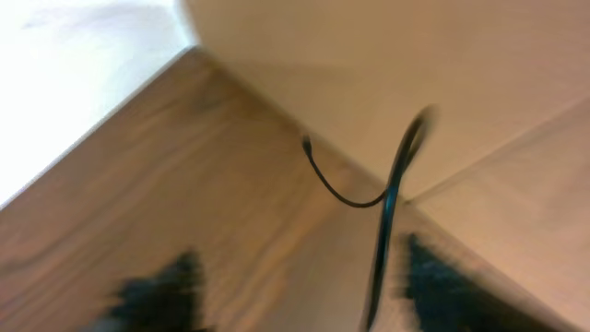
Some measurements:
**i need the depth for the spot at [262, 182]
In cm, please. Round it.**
42

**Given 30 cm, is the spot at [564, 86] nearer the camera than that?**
Yes.

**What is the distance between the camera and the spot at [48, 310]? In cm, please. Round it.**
36

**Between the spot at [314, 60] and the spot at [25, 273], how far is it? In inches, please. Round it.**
17

